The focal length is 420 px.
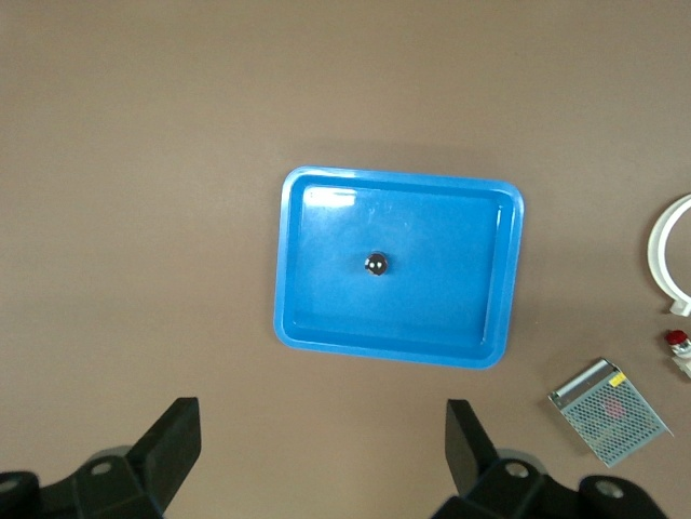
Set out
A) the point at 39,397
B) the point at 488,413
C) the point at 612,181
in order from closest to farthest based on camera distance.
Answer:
the point at 612,181
the point at 488,413
the point at 39,397

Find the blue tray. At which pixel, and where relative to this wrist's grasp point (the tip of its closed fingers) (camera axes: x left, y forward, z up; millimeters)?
[323,330], offset (28, 473, -38)

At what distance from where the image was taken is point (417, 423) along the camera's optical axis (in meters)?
0.643

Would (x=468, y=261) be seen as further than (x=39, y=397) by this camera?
No

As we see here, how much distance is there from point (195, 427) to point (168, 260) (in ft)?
1.807

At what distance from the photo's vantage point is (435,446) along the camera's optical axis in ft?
2.115

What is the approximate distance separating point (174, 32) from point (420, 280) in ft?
1.678

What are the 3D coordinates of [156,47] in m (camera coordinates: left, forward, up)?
(0.285, 0.612, 0.320)

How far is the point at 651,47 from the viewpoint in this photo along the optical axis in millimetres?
556

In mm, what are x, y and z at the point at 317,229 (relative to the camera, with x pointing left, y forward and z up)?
(46, 621, 51)

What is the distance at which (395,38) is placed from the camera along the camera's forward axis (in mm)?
582

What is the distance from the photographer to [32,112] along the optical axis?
2.095 feet

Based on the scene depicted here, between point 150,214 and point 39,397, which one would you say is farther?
point 39,397

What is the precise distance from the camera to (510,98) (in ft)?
1.897

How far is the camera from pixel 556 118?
576 mm

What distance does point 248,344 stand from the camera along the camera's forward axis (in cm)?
65.1

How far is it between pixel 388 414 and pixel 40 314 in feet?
1.916

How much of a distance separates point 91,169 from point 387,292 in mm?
492
